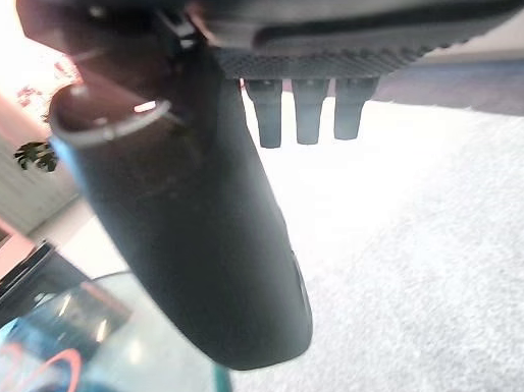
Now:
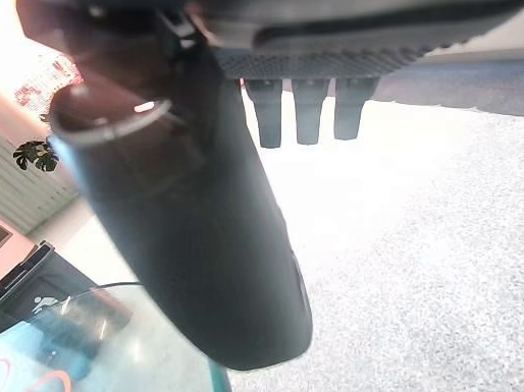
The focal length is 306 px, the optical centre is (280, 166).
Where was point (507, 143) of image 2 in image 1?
[499, 142]
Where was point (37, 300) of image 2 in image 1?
[38, 298]
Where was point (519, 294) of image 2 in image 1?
[507, 287]
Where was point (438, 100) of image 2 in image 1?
[434, 100]
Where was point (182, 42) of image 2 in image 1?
on the gripper
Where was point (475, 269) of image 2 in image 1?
[466, 264]
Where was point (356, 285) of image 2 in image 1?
[351, 281]
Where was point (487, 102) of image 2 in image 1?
[481, 102]
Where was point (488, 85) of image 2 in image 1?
[482, 85]
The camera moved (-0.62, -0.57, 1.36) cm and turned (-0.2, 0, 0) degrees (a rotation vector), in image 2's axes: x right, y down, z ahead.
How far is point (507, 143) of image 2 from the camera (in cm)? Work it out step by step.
Match in image 1: (499, 142)
Lens distortion: small
Corrected for the turn = (499, 142) rotated by (0.2, 0, 0) degrees = (499, 141)
Shift in x = 499 - 507 = -8 px, too small to triangulate
Depth: about 60.7 cm
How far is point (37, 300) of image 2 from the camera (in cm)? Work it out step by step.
Match in image 1: (38, 298)
Lens distortion: small
Corrected for the turn = (38, 298) rotated by (0.2, 0, 0) degrees = (38, 297)
Shift in y = 297 - 300 = -3 px, too small to triangulate
Depth: about 77.4 cm
